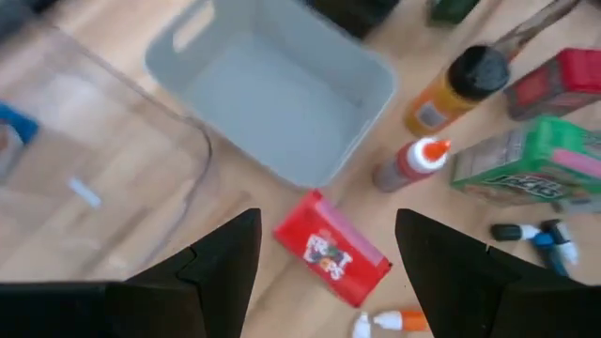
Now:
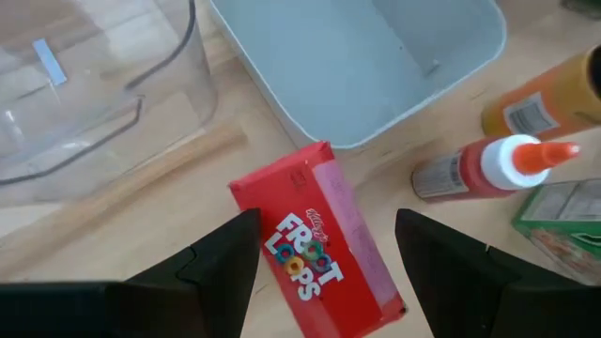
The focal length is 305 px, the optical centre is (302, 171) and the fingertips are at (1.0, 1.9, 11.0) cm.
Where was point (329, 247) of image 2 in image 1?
[339, 246]
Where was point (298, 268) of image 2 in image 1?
[326, 263]
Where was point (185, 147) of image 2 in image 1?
[210, 218]
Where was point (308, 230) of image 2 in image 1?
[324, 241]
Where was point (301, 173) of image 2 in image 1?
[309, 212]
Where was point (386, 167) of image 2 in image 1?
[354, 178]
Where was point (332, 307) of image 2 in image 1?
[353, 277]
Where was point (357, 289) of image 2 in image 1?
[361, 263]
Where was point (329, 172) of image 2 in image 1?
[324, 205]
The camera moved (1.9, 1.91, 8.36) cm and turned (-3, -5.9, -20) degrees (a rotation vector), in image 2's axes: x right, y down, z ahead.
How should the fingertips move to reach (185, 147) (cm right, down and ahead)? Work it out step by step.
Same point in image 1: (210, 218)
Lens distortion: small
Corrected for the turn = (210, 218) rotated by (3, 5.9, 20) degrees = (236, 173)
Shift in x = 236 - 185 = 51 px
Pixels from centre = 236 - 302 = -66 px
Depth = (focal length * move right - pixels from centre * move ahead) / shift = (305 * 1.9 - (-66) * 8.36) / 51 = (579.5 - (-551.76)) / 51 = 1131.26 / 51 = 22.2 cm
Right of the camera = (x - centre x) * depth / focal length = (185 - 302) * 22.2 / 305 = -8.5 cm
Down from the camera = (y - centre y) * depth / focal length = (147 - 171) * 22.2 / 305 = -1.7 cm
Offset = (right, down, depth) - fingertips = (-8.5, -1.7, 22.2) - (1.0, 1.9, 11.0) = (-9.5, -3.6, 11.2) cm
Between the fingers? no
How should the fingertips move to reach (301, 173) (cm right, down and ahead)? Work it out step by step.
Same point in image 1: (309, 212)
Lens distortion: small
Corrected for the turn = (309, 212) rotated by (3, 5.9, 20) degrees = (328, 202)
Shift in y = 202 - 173 = 29 px
Pixels from centre = 202 - 171 = 31 px
Depth = (focal length * move down - pixels from centre * move ahead) / shift = (305 * 1.91 - 31 * 8.36) / 29 = (582.55 - 259.16) / 29 = 323.39 / 29 = 11.2 cm
Right of the camera = (x - centre x) * depth / focal length = (301 - 302) * 11.2 / 305 = 0.0 cm
Down from the camera = (y - centre y) * depth / focal length = (173 - 171) * 11.2 / 305 = 0.1 cm
Offset = (right, down, depth) - fingertips = (0.0, 0.1, 11.2) - (1.0, 1.9, 11.0) = (-1.0, -1.8, 0.2) cm
Between the fingers? maybe
